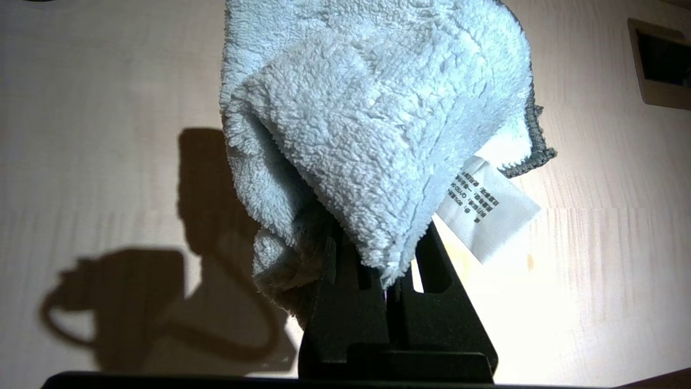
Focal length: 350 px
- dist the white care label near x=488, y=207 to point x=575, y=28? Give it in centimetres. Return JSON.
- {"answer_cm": 49.9}
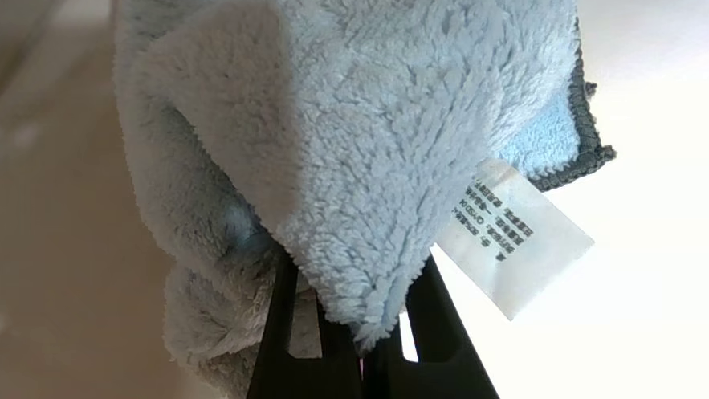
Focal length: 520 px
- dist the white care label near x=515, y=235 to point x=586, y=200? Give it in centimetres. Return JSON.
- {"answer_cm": 11.9}
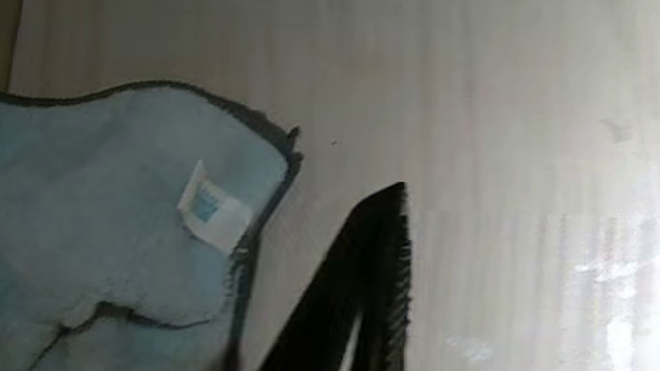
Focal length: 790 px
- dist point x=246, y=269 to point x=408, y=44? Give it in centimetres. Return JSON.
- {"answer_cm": 12.3}
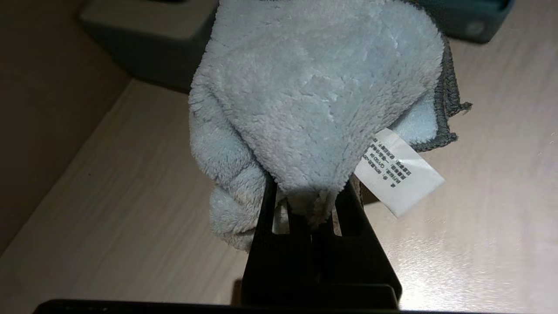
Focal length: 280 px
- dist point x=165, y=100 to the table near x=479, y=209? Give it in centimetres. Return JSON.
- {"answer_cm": 31.8}
